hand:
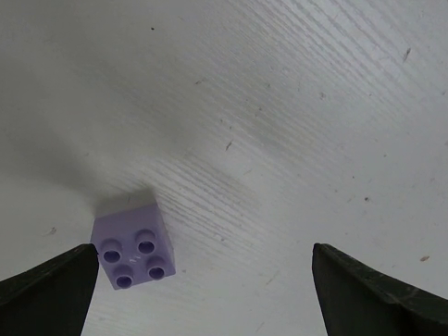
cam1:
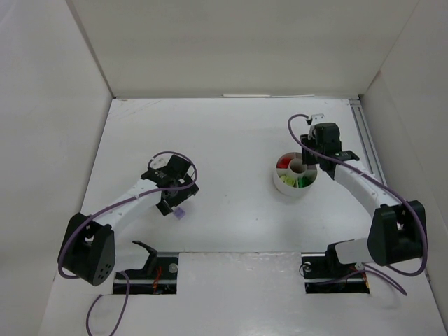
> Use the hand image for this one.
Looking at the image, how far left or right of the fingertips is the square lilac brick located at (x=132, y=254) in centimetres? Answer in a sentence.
The side offset from the fingertips to the square lilac brick located at (x=132, y=254) works out to 3.2 cm left.
